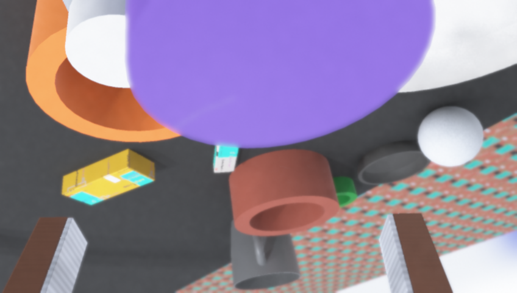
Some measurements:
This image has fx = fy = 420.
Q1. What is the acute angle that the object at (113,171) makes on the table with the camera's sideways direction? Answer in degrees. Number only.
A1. 27

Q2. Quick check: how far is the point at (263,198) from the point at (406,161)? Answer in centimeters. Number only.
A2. 17

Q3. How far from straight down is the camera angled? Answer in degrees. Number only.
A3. 61

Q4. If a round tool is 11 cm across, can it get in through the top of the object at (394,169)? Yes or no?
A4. no

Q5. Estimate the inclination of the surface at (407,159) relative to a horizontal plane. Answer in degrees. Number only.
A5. 0

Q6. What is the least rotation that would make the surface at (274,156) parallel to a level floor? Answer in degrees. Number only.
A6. 90

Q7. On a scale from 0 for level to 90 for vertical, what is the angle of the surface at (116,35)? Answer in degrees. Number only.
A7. 0

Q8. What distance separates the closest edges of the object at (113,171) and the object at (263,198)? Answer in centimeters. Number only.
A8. 8

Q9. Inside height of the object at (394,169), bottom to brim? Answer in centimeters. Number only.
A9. 1

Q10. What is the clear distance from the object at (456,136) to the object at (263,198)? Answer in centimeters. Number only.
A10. 9

